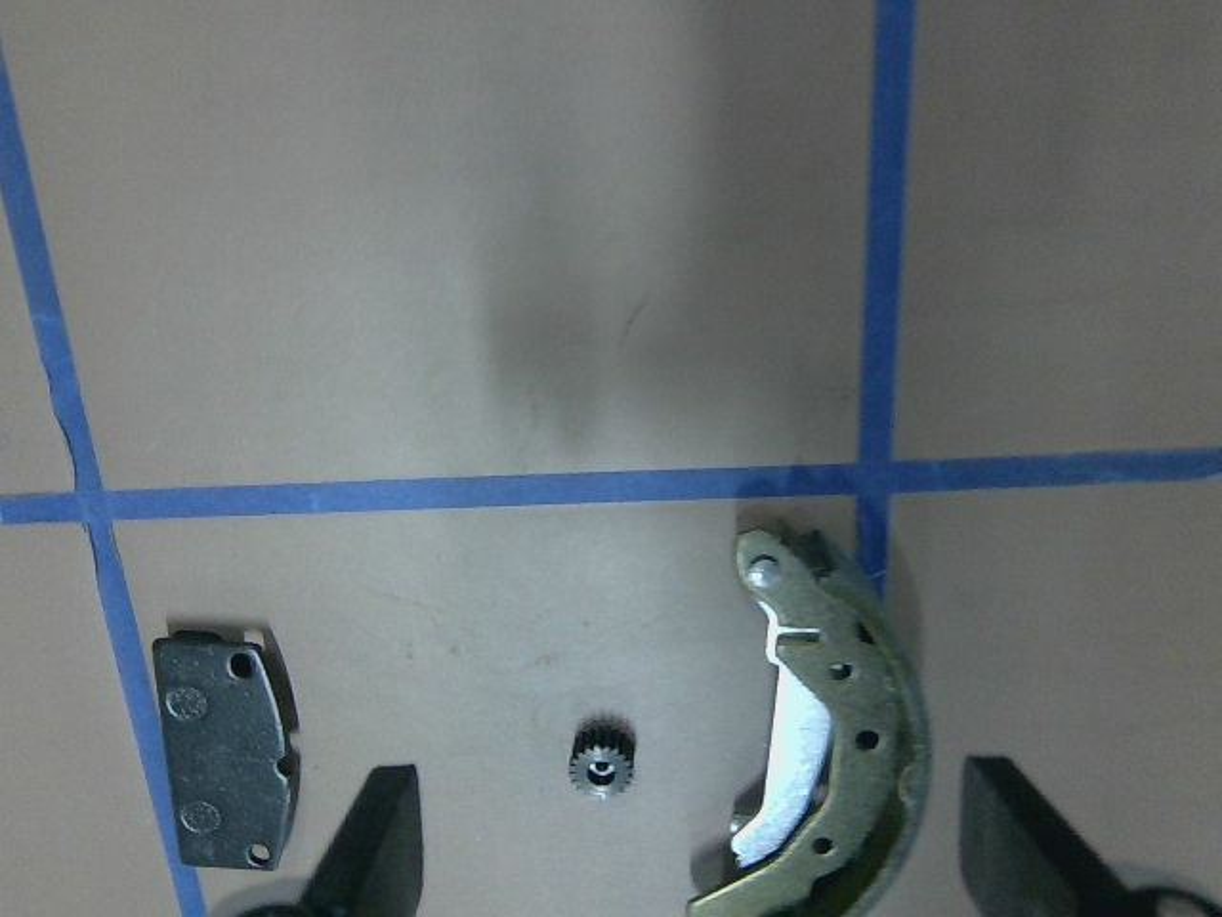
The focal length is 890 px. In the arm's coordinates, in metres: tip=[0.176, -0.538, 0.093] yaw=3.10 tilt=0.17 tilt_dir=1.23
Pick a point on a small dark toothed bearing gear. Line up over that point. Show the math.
Small dark toothed bearing gear: at (600, 765)
Spot straight below the gripper: (677, 547)
Offset right in the image ≈ -0.025 m
Offset up in the image ≈ -0.075 m
Image right, in the arm's axes = (cos(yaw), sin(yaw)) = (cos(3.10), sin(3.10)) = (-0.999, 0.042)
Image up, in the arm's axes = (-sin(yaw), cos(yaw)) = (-0.042, -0.999)
Move = offset right × image right + offset up × image up = -0.025 × (-0.999, 0.042) + (-0.075) × (-0.042, -0.999) = (0.028, 0.074) m
Goal = tip + move = (0.176, -0.538) + (0.028, 0.074) = (0.204, -0.464) m
Distance to move = √(0.028² + 0.074²) = 0.079 m
Lined up before the move (within 0.02 m)? 0.079 ≥ 0.02, so no
